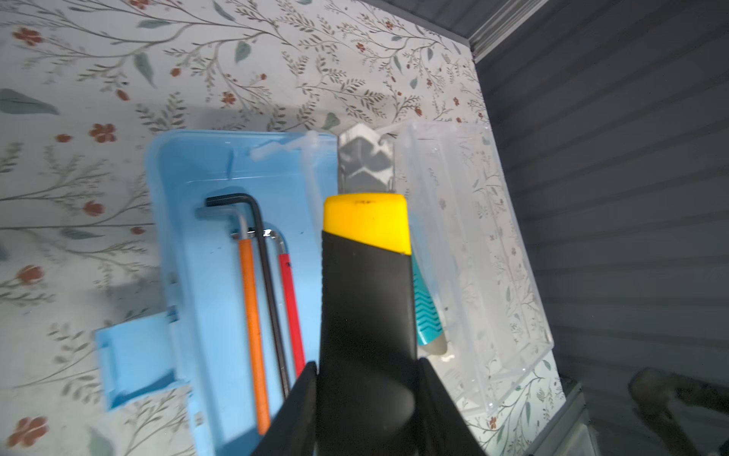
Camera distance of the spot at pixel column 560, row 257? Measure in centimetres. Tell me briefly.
Looks like 52.8 cm.
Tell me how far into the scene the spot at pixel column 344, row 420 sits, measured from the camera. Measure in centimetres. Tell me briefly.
Maybe 7.6 cm.
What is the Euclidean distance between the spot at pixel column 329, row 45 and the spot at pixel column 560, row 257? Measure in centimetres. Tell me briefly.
The distance is about 56.8 cm.
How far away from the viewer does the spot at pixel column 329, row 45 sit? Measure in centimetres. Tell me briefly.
Depth: 35.8 cm.
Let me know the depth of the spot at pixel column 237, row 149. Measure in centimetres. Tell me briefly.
20.9 cm, roughly.
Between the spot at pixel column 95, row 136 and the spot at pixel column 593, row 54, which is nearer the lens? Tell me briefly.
The nearer one is the spot at pixel column 95, row 136.
